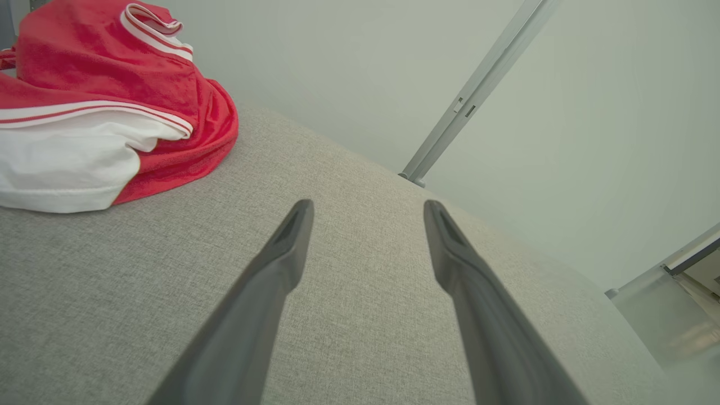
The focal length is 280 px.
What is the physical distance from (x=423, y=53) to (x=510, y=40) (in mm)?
204

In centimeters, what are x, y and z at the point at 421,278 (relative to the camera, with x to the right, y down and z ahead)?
(6.7, 9.4, 29.9)

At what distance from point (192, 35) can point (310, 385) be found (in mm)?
804

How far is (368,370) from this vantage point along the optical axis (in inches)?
7.99

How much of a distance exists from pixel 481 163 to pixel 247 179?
2.372ft

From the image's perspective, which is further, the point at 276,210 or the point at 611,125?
the point at 611,125

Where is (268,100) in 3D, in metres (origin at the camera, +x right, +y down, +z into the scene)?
(-0.251, -0.250, 0.743)

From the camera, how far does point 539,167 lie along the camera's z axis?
32.02 inches

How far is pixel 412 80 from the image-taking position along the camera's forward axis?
694 millimetres

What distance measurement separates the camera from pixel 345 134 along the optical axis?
0.78 meters

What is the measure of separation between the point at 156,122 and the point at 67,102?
61 mm

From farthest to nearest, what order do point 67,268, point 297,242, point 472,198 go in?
1. point 472,198
2. point 67,268
3. point 297,242

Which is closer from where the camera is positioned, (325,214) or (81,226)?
(81,226)

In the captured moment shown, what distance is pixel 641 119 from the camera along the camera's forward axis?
71.3 cm

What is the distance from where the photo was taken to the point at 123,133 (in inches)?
7.83

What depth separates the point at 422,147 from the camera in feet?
2.62

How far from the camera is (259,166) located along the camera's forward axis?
1.017 ft

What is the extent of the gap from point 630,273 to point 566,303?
92.6cm

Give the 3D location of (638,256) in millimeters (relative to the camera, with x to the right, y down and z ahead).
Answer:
(1023, 235, 968)

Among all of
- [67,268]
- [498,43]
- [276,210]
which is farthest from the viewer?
[498,43]

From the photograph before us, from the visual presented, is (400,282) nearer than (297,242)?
No

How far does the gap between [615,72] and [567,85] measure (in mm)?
114

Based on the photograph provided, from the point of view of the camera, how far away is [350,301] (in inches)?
9.33
